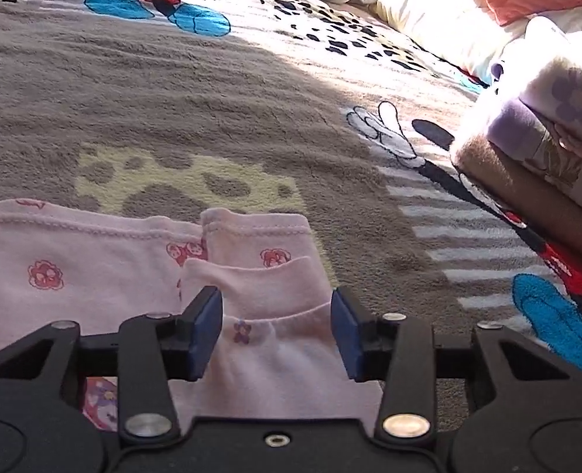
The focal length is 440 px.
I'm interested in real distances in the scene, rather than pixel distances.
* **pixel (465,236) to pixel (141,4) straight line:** 425 mm
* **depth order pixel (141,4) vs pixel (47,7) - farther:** pixel (141,4)
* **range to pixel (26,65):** 265 mm
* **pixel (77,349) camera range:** 81 mm
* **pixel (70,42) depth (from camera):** 312 mm
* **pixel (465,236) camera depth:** 310 mm
